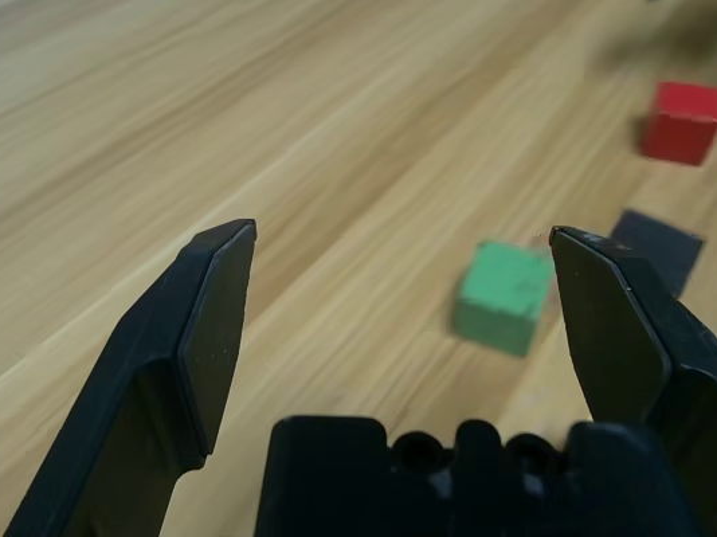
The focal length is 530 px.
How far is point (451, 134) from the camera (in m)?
0.398
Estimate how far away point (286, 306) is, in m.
0.306
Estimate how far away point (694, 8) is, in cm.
49.4
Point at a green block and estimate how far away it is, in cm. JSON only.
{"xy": [504, 296], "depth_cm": 25.1}
